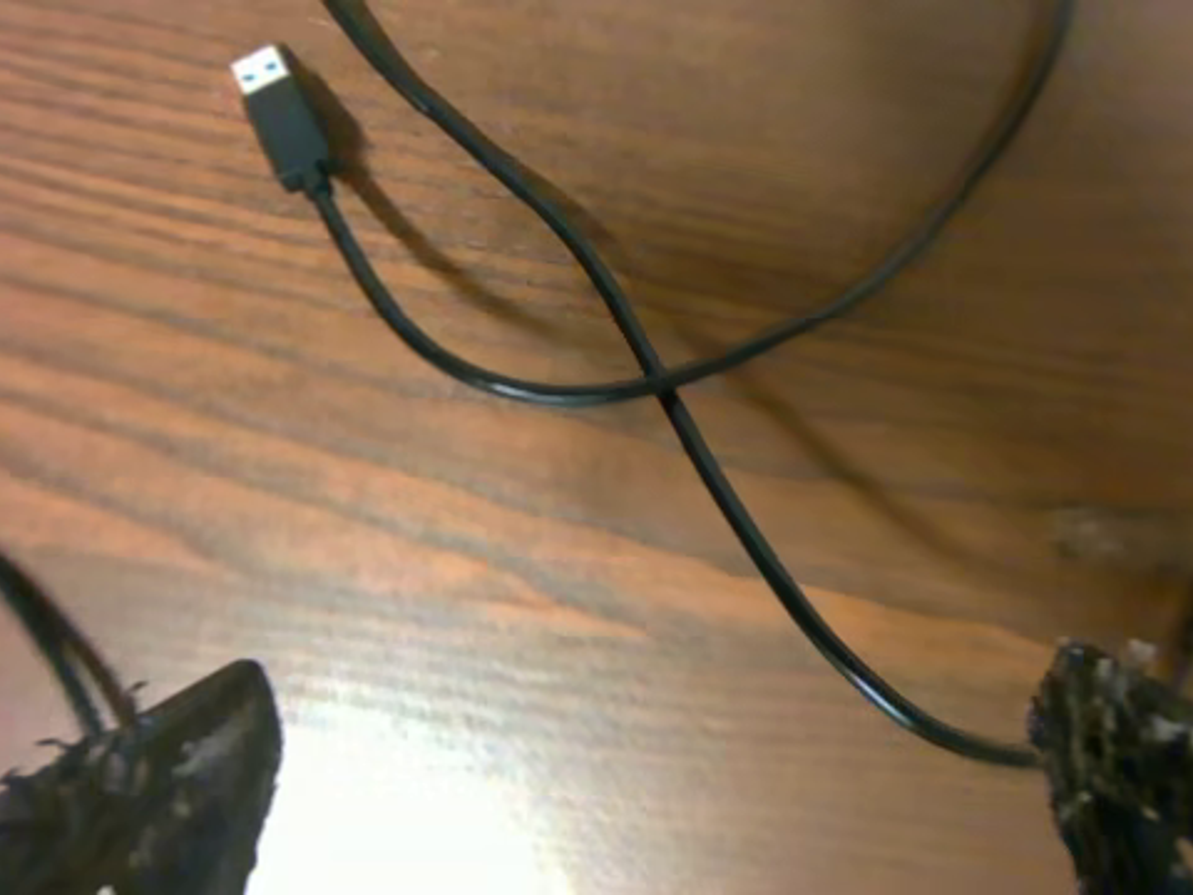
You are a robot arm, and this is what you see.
1. how wide is the USB plug at [284, 120], more than 1.3 inches?
no
2. So how far away from us is the USB plug at [284, 120] in this picture, in inches? Roughly is fine.
8
